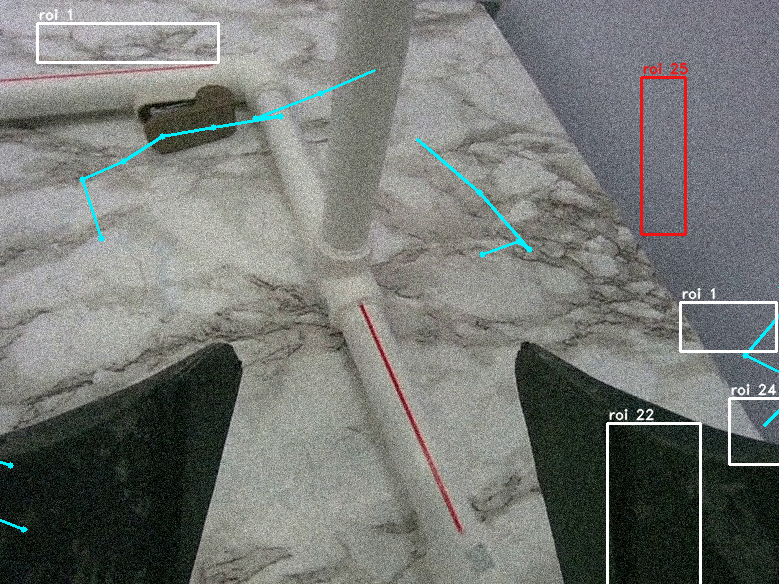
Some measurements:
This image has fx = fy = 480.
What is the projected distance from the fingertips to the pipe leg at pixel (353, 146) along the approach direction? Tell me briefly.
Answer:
9.1 cm forward.
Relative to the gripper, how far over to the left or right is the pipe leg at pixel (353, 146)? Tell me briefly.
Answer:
Approximately 1.0 cm to the left.
